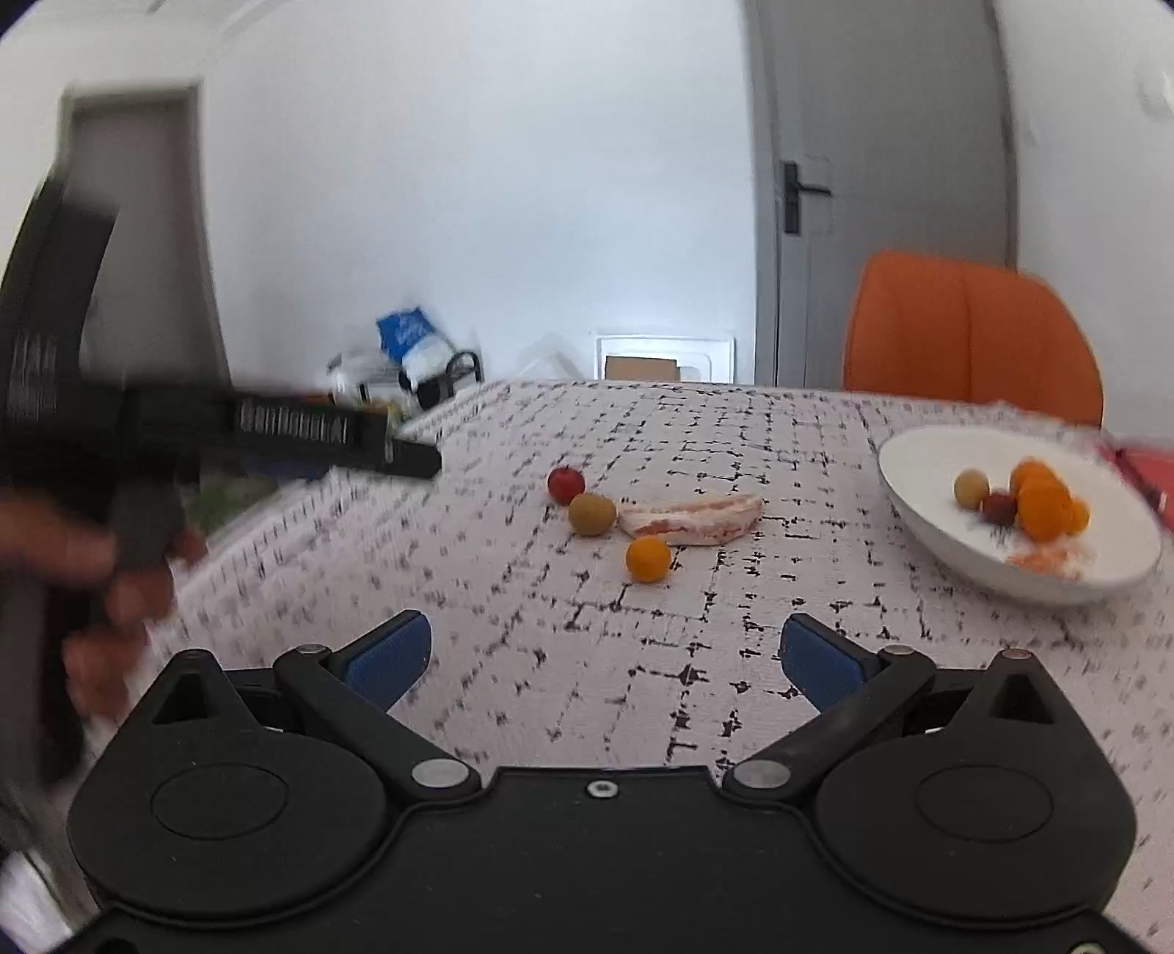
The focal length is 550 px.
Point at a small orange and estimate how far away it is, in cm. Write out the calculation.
Pixel: (650, 558)
Endpoints: (648, 536), (648, 583)
Apparent size = 583 - 536 = 47 px
True size: about 2.4 cm
Distance from the camera = focal length * true size / apparent size = 550 * 2.4 / 47 = 28.1 cm
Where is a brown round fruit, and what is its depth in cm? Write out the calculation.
Pixel: (593, 514)
Endpoints: (567, 514), (615, 514)
Apparent size = 615 - 567 = 48 px
True size: about 2.8 cm
Distance from the camera = focal length * true size / apparent size = 550 * 2.8 / 48 = 32.1 cm
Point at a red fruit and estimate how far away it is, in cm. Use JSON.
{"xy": [564, 481], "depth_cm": 34.3}
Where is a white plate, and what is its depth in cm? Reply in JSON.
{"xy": [919, 461], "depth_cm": 32.8}
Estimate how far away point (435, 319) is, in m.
1.996
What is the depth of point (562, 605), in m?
0.266
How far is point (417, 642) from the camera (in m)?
0.119
